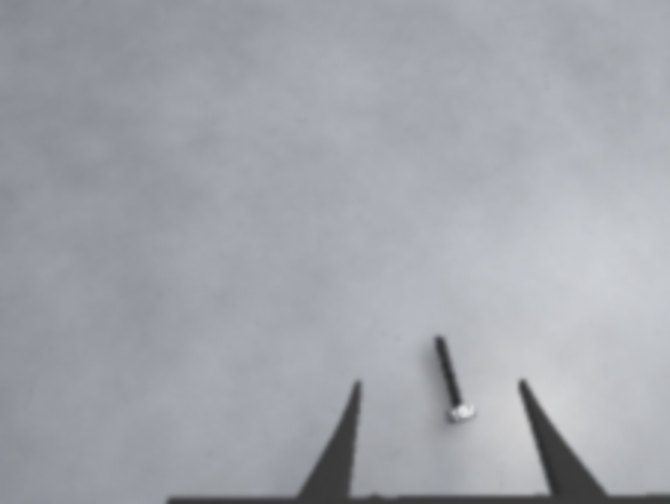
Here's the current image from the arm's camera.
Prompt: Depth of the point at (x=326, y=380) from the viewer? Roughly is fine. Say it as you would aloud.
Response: Twenty-four centimetres

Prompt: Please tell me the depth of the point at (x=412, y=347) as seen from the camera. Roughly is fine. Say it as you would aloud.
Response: Twenty-four centimetres

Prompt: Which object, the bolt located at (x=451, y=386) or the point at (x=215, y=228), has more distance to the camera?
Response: The point at (x=215, y=228)

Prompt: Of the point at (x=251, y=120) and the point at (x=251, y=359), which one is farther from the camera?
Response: The point at (x=251, y=120)

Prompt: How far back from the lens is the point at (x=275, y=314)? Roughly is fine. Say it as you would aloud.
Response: Twenty-five centimetres

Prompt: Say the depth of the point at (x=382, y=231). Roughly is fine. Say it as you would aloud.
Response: Twenty-seven centimetres

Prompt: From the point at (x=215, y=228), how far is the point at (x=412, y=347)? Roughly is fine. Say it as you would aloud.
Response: Ten centimetres

